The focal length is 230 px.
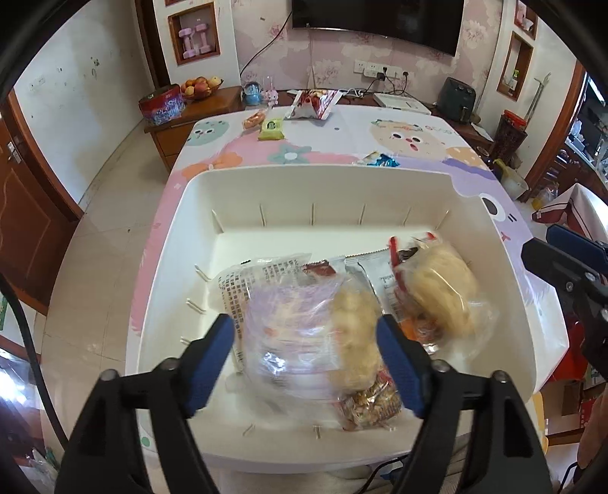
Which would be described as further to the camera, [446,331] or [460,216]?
[460,216]

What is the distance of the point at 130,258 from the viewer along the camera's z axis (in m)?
1.040

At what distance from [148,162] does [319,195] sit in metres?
1.941

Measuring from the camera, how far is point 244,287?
0.634ft

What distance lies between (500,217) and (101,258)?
1.751 m

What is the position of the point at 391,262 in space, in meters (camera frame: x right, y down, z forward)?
(0.095, 0.005, 0.239)

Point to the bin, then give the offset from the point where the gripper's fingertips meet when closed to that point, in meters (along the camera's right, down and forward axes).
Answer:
[198, 198], offset (-0.109, -0.097, 0.092)

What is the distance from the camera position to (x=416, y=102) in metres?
1.142

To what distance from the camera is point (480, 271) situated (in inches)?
7.77

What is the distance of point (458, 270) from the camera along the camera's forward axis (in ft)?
0.611

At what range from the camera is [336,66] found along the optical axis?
1.110 m

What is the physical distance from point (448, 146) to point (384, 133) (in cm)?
15.5

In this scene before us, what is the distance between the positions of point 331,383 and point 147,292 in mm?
239

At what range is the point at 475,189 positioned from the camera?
330 millimetres

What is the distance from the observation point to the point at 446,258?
19.2 centimetres

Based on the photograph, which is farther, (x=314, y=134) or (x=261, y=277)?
(x=314, y=134)

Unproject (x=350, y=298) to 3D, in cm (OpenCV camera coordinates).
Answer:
(3.8, 3.2, 18.0)

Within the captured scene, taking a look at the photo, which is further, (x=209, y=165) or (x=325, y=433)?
(x=209, y=165)
